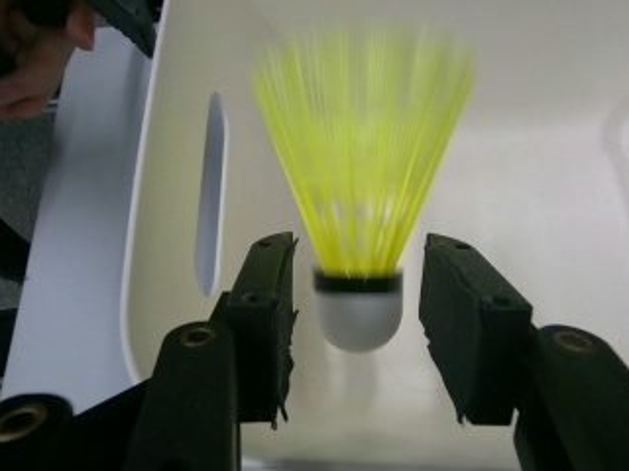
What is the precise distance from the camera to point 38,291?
268 millimetres

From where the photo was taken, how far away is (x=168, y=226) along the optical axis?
0.12 meters

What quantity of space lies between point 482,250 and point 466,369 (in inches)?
7.38

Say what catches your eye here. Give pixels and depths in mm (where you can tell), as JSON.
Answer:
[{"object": "white bin", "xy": [166, 148], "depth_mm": 128}, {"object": "yellow shuttlecock", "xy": [362, 197]}]

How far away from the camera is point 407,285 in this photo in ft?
0.80

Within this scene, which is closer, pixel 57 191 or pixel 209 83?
pixel 209 83

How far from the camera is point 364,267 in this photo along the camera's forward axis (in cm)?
9.0

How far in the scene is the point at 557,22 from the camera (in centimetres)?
20.8

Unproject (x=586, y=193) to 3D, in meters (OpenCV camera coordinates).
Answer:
(0.161, -0.025, 0.250)

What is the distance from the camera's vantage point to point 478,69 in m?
0.23

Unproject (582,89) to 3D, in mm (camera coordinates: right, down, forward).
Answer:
(155, -85, 245)

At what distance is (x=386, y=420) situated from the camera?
0.22 meters

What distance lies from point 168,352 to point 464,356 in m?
0.05

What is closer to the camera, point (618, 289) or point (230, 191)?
point (230, 191)

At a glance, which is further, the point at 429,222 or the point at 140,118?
the point at 140,118

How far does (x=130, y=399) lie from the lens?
6.4 cm

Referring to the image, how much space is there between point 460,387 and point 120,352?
0.23 m

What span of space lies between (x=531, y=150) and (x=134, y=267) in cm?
24.6
